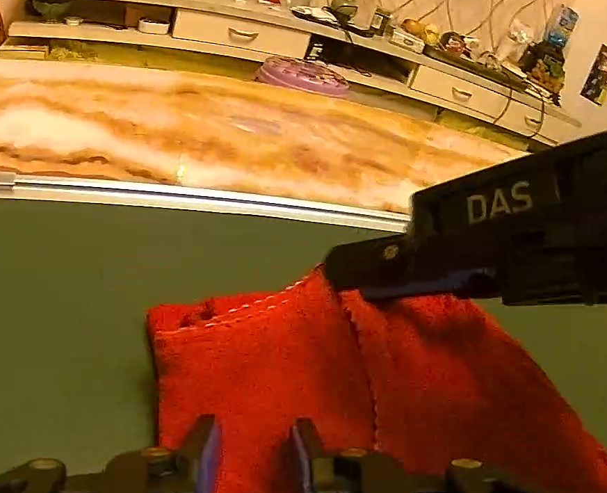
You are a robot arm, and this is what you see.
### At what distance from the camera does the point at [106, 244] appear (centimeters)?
24.2 centimeters

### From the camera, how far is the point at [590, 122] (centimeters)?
276.1 centimeters

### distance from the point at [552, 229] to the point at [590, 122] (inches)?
126.9 inches

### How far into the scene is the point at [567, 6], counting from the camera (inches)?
91.5 inches

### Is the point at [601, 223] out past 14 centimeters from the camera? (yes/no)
no

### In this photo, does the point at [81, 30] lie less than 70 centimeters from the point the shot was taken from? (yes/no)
no

